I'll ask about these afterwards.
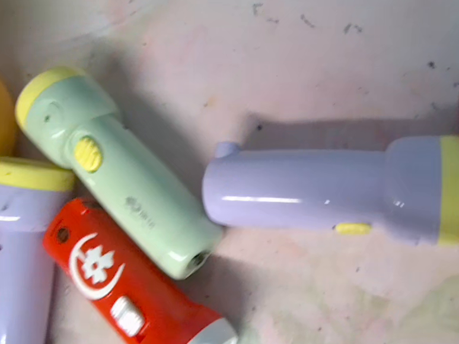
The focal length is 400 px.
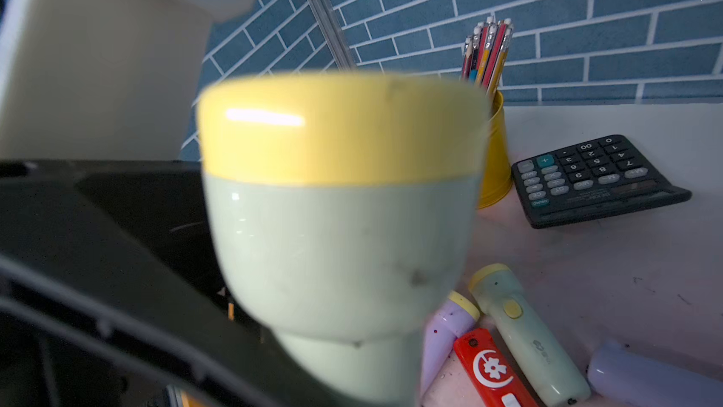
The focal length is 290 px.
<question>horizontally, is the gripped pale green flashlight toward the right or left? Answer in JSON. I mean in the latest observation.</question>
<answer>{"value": "right"}</answer>
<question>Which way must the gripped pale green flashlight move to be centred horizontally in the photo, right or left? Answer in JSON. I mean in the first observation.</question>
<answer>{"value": "right"}</answer>
